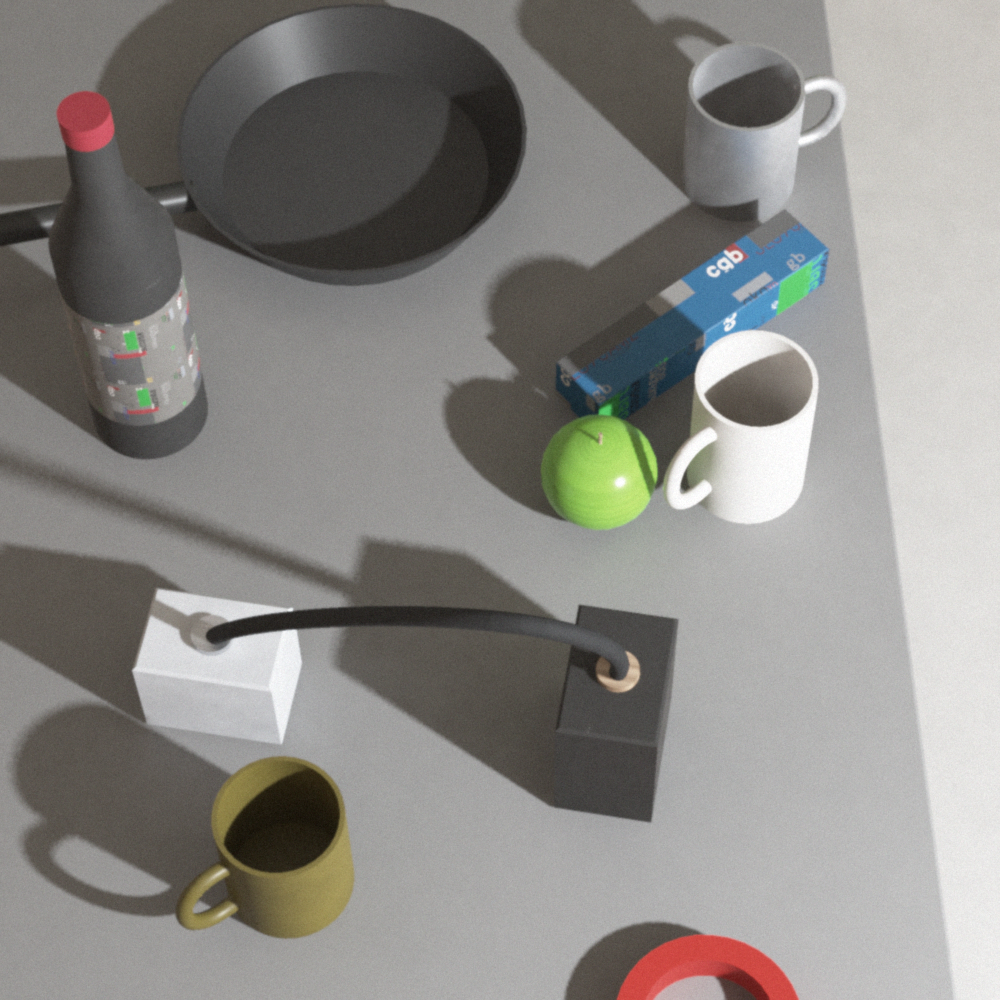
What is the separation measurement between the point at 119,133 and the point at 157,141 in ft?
0.094

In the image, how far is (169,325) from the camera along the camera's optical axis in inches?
63.01

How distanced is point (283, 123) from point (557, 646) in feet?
1.514

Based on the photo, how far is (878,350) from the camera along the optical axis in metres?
2.583

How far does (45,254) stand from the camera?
1.793 m

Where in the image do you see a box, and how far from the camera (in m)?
[692, 319], 1.709 m

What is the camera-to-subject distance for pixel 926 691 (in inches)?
93.71

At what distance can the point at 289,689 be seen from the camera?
1.589 m

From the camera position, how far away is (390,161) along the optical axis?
1828 millimetres

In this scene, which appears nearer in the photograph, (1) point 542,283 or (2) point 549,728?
(2) point 549,728

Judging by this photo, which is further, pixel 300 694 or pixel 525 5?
pixel 525 5

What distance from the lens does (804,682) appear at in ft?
5.280

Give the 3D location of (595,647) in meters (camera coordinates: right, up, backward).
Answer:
(0.049, -0.075, -1.336)

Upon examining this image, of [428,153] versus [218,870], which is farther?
[428,153]

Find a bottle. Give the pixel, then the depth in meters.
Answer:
(124, 294), 1.552 meters

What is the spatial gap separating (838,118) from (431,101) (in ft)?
0.947

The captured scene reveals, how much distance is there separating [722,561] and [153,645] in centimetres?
36.6

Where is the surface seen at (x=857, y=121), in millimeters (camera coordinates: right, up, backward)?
(375, 397, -2739)

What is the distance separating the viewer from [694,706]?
5.254 ft
